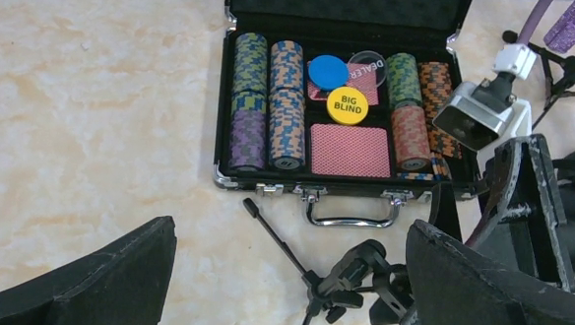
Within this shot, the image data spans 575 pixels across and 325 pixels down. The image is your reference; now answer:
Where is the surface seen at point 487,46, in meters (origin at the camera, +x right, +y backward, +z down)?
(0.290, -0.619, -0.168)

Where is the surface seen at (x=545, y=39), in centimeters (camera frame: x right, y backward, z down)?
(34.9, -57.5, -16.5)

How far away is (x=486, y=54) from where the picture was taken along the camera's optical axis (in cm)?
61.2

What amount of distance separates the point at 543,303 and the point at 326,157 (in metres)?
0.406

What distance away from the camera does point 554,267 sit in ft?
0.681

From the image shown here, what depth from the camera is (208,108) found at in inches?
20.29

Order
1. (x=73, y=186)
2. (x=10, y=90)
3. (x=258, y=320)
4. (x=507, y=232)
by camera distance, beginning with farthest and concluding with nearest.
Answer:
1. (x=10, y=90)
2. (x=73, y=186)
3. (x=258, y=320)
4. (x=507, y=232)

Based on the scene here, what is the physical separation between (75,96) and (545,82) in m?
0.613

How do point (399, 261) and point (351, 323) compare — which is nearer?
point (351, 323)

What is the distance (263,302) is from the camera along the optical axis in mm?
424

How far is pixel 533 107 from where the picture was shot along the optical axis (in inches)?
22.80

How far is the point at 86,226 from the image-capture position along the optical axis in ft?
1.430

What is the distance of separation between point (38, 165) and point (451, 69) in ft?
1.645

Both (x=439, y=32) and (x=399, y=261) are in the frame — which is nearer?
(x=399, y=261)

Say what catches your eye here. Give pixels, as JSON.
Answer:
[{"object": "stand", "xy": [345, 284]}]

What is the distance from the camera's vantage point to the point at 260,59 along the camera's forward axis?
1.644 ft

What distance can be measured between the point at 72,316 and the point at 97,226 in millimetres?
391

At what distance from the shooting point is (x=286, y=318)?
421mm
